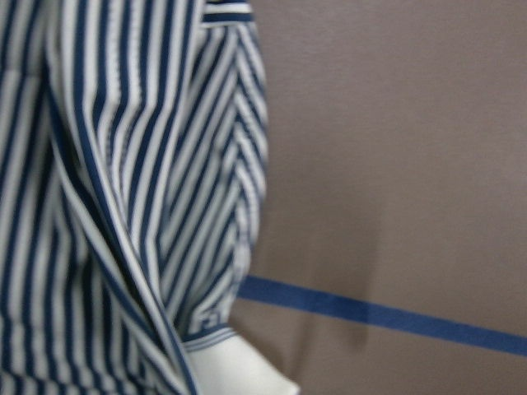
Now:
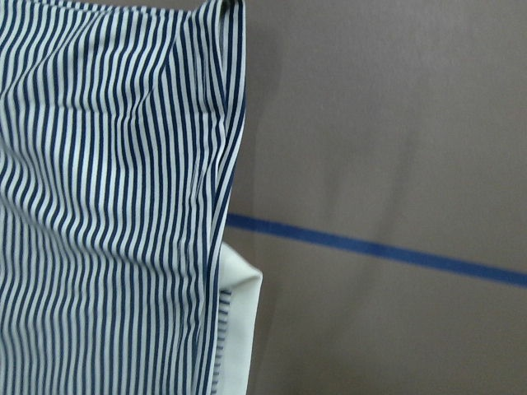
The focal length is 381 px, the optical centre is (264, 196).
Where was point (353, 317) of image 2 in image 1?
out of view
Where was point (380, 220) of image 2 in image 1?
[462, 283]
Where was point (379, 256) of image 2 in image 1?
[455, 333]
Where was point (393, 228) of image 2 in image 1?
[475, 294]
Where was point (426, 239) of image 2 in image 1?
[507, 308]
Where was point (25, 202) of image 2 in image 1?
out of view
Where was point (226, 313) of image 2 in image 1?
out of view
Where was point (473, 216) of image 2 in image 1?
out of view
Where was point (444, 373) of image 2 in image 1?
out of view
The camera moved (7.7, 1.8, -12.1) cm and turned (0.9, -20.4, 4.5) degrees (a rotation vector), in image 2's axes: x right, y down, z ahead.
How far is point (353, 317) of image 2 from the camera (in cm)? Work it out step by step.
In image 1: out of view, so can't triangulate
Depth by eye ~ 26.2 cm
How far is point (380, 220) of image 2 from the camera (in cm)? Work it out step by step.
In image 1: (462, 283)
Lens distortion: small
Without the rotation = (462, 283) rotated by (-0.9, 20.4, -4.5) degrees = (696, 291)
Disparity in x = 696 - 380 = 316 px
Pixels from centre = 696 - 264 = 432 px
Depth = (focal length * move right - pixels from centre * move ahead) / disparity = (381 * 7.7 - 432 * (-12.1)) / 316 = (2933.7 - (-5227.2)) / 316 = 8160.9 / 316 = 25.8 cm
